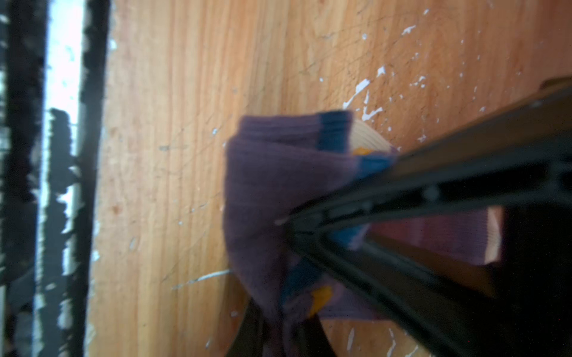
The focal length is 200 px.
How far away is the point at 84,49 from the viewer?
0.230ft

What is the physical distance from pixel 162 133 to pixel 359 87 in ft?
0.328

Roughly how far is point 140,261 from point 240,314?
0.171ft

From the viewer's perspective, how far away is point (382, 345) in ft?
0.468

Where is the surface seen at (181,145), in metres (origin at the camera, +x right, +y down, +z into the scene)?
(-0.040, -0.011, 0.081)

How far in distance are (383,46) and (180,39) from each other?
106 millimetres

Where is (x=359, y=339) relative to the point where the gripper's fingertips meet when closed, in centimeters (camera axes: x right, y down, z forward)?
(5.4, 5.3, 3.9)

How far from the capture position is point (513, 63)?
165 millimetres

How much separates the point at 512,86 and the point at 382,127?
0.151 metres

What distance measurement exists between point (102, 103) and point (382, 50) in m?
0.136

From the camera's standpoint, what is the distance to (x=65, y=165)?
72 millimetres

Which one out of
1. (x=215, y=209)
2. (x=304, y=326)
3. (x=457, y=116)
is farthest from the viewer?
(x=457, y=116)

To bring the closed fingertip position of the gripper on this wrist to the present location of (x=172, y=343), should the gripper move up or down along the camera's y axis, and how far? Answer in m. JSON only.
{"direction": "down", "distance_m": 0.021}

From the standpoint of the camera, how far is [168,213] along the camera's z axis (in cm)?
8.2

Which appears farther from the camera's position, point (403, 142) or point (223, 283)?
point (403, 142)

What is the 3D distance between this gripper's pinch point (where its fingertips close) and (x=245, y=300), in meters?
0.019

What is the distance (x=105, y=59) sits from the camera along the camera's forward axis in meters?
0.071

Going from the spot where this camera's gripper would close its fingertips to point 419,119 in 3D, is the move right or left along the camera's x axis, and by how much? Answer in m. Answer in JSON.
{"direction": "right", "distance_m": 0.093}

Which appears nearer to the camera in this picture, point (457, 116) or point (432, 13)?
point (432, 13)

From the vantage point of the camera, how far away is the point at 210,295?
9.2 centimetres

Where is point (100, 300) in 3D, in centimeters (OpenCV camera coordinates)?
(-6.9, 4.6, 7.7)

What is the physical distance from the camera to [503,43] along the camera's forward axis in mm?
157

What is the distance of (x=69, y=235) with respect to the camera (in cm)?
7.4

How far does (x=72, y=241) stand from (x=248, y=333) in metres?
0.073

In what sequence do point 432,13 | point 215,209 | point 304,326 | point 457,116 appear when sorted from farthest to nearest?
point 457,116 → point 432,13 → point 215,209 → point 304,326

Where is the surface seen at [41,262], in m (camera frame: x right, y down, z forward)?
(-0.086, 0.030, 0.072)

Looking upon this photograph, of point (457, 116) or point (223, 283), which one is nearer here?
point (223, 283)
